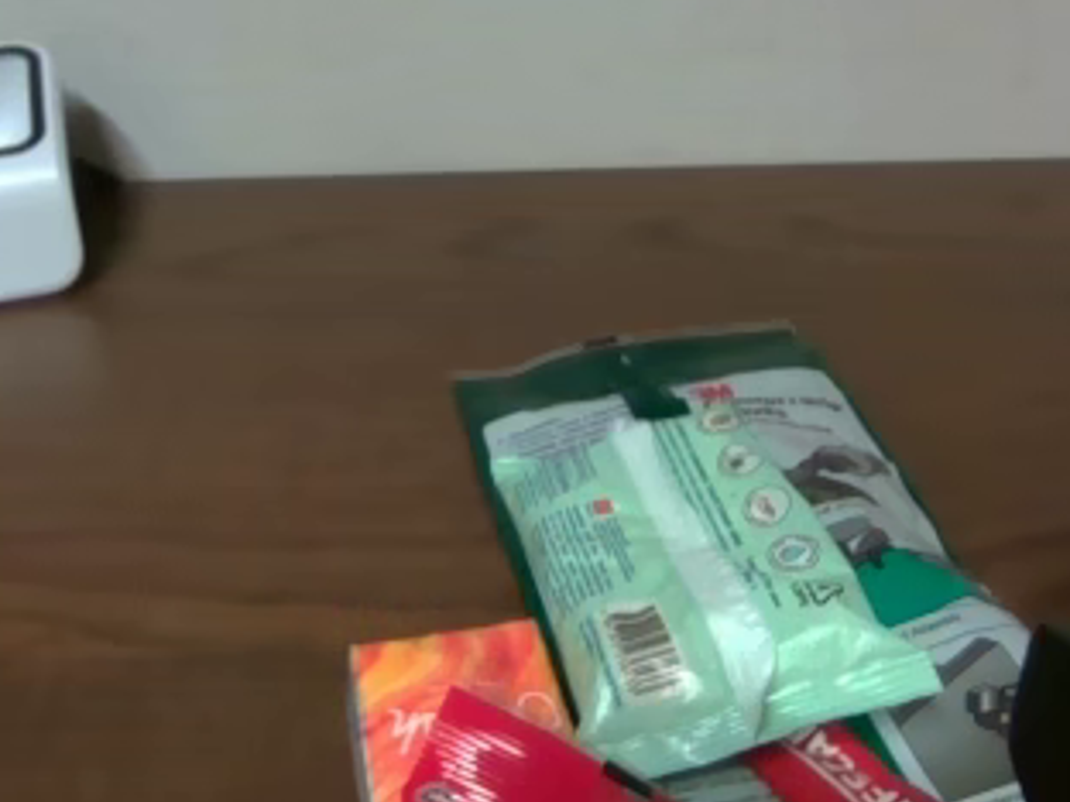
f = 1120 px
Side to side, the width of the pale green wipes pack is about 0.07m.
